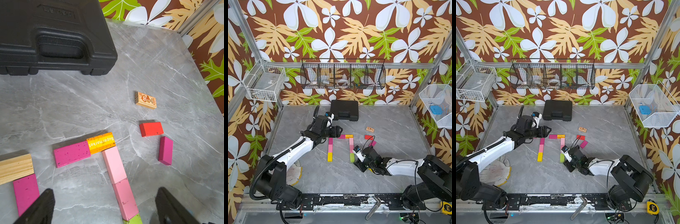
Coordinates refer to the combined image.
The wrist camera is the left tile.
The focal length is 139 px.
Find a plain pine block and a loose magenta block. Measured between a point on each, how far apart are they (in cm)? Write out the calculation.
Plain pine block: pixel (7, 171), depth ≈ 19.4 cm
Loose magenta block: pixel (166, 150), depth ≈ 33.6 cm
Difference in the image plane ≈ 28.4 cm
Depth difference = 33.6 − 19.4 = 14.2 cm
Straight-line distance = √(difference in the image plane² + depth difference²) = √(28.4² + 14.2²) = 31.8 cm
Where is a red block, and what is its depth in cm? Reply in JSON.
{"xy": [151, 129], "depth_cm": 33.8}
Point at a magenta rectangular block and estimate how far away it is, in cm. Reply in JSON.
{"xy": [72, 154], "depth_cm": 23.8}
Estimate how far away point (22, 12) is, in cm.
22.9
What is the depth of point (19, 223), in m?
0.065
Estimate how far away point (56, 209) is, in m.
0.216
